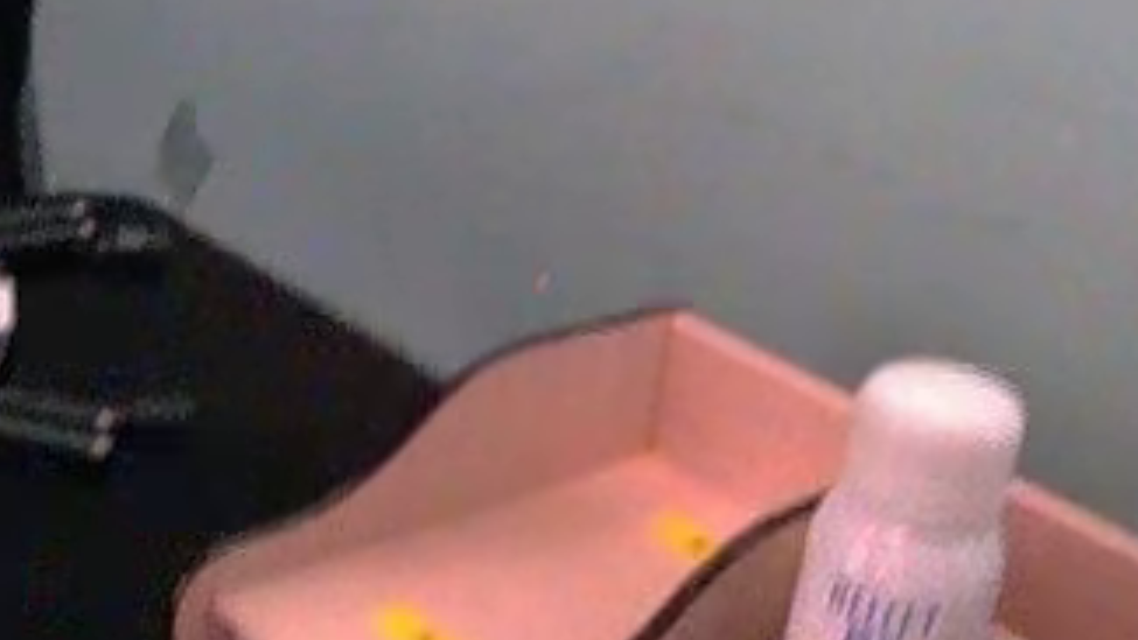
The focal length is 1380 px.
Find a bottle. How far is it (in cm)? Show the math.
Pixel: (898, 596)
Edge pixels: (804, 566), (992, 609)
Size in the image = √((992 − 804)² + (609 − 566)²) = 193 px
True size ≈ 4.1 cm
Distance from the camera = focal length × true size ÷ size in the image = 1380 × 4.1 ÷ 193 = 29.3 cm
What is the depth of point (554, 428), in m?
0.450
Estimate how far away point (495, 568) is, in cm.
41.3
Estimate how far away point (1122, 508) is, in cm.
46.5
